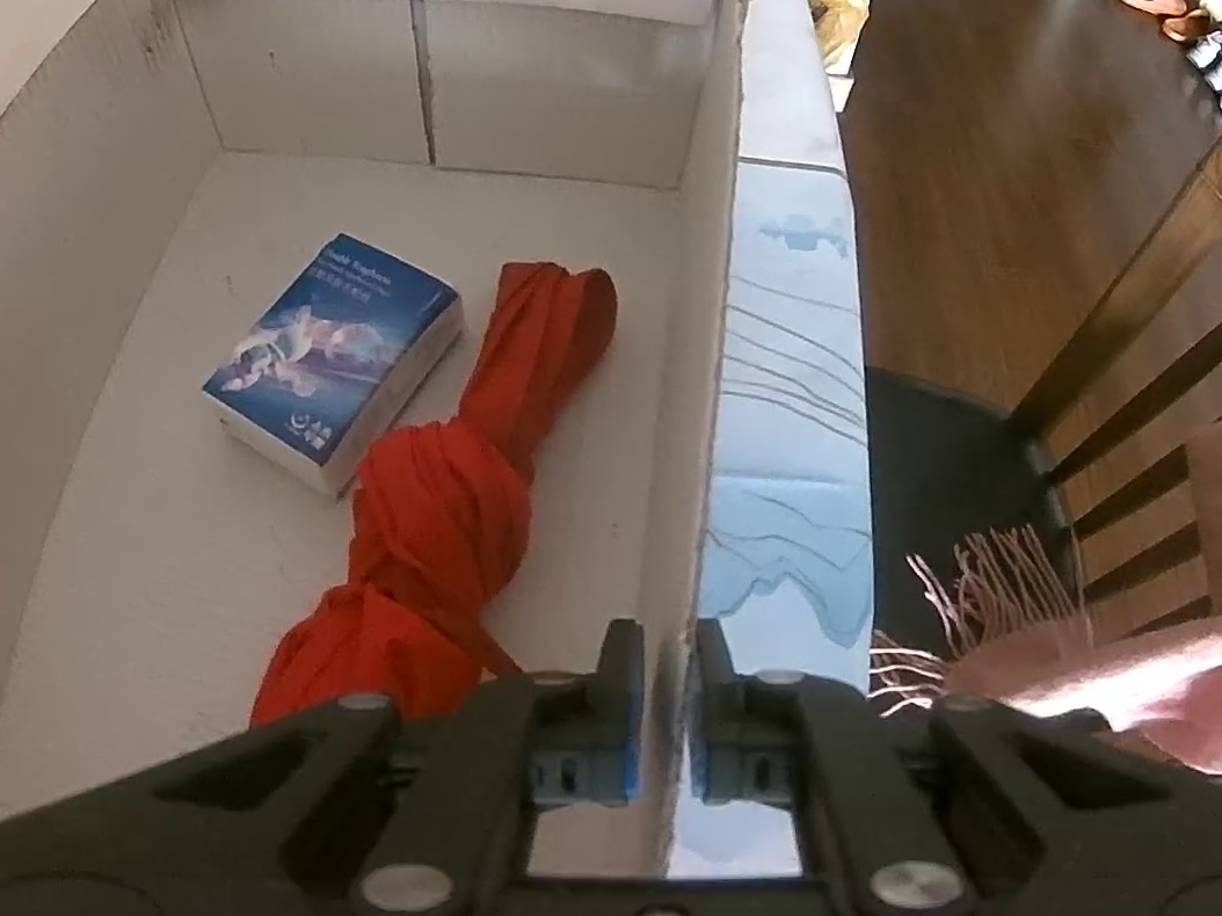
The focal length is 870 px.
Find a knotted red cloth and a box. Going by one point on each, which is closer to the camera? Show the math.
Knotted red cloth: pixel (442, 495), depth ≈ 21.3 cm
Box: pixel (339, 354), depth ≈ 24.7 cm
Comparison: 21.3 < 24.7
Closer to the camera: knotted red cloth
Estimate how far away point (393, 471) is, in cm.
21.3
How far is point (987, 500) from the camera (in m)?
0.650
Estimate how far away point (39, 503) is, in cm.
22.8
